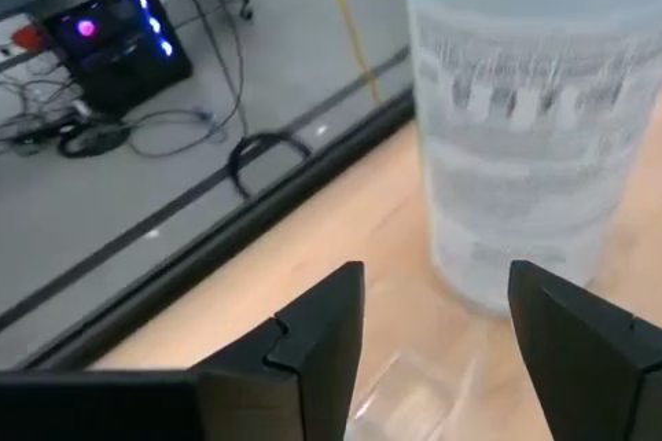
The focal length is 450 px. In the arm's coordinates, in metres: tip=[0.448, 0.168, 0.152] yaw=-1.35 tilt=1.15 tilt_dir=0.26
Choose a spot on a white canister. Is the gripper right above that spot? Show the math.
White canister: at (541, 111)
Where the gripper would land: below the picture
Offset right in the picture ≈ 0.041 m
Offset up in the picture ≈ 0.064 m
Picture right, in the arm's axes = (cos(yaw), sin(yaw)) = (cos(-1.35), sin(-1.35)) = (0.219, -0.976)
Picture up, in the arm's axes = (-sin(yaw), cos(yaw)) = (0.976, 0.219)
Move = offset right · picture right + offset up · picture up = 0.041 · (0.219, -0.976) + 0.064 · (0.976, 0.219) = (0.071, -0.026) m
Target = tip + move = (0.448, 0.168) + (0.071, -0.026) = (0.519, 0.142) m
Distance to move = √(0.071² + (-0.026)²) = 0.076 m
Lined up (within 0.02 m)? 0.076 ≥ 0.02, so no
